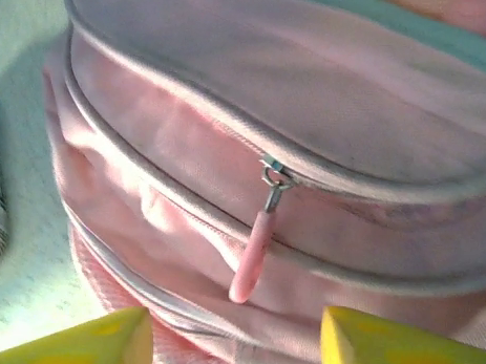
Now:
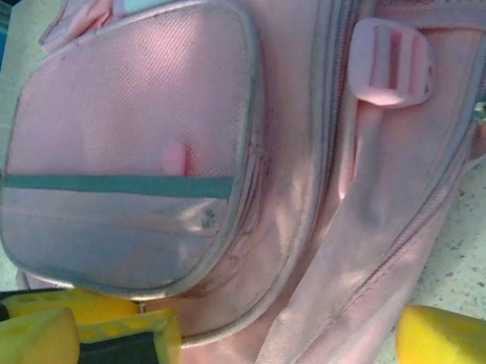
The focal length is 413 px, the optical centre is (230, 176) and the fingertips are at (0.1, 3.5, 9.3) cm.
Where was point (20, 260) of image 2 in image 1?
[89, 24]
